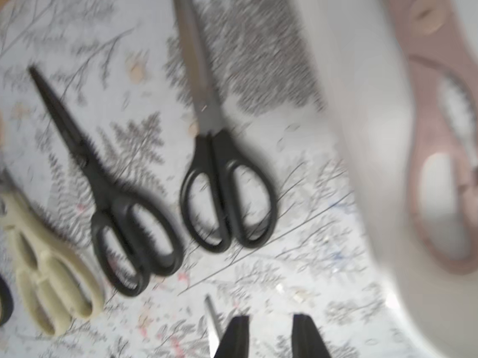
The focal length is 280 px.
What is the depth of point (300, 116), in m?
0.17
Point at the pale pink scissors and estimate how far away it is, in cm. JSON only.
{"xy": [418, 4], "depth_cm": 13.5}
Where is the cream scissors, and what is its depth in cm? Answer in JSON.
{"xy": [52, 273], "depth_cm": 23.1}
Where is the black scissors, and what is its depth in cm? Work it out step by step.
Pixel: (114, 217)
Edge pixels: (33, 66), (152, 273)
Size in the image = √((152 − 33)² + (273 − 66)²) = 239 px
True size ≈ 16.8 cm
Depth = focal length × true size ÷ size in the image = 280 × 16.8 ÷ 239 = 19.7 cm
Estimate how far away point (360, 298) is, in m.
0.18
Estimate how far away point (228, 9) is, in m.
0.17
